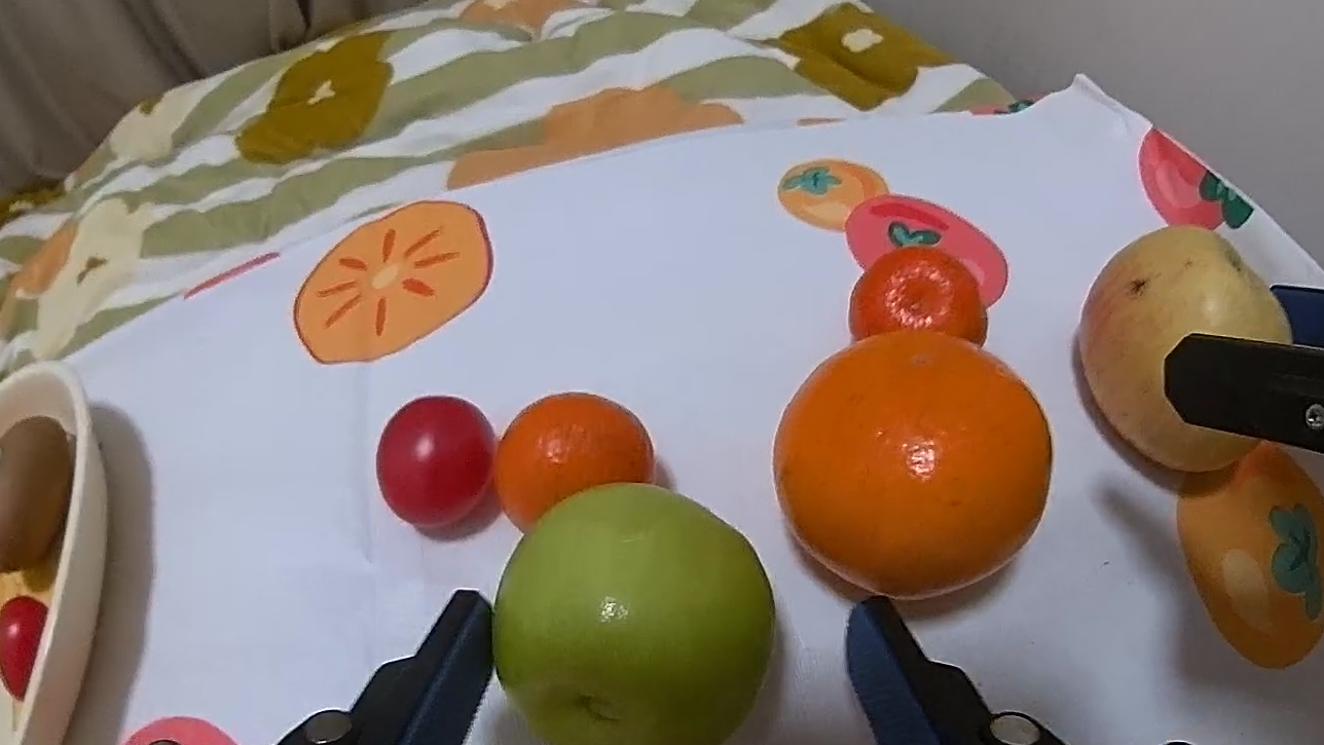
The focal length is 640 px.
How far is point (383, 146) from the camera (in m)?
0.592
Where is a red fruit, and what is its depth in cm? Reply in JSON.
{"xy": [434, 457], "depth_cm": 14.3}
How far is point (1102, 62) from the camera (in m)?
0.563
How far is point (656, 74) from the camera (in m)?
0.588
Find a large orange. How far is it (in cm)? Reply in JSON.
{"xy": [914, 453], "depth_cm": 11.0}
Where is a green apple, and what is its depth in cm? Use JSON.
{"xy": [634, 610], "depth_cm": 9.2}
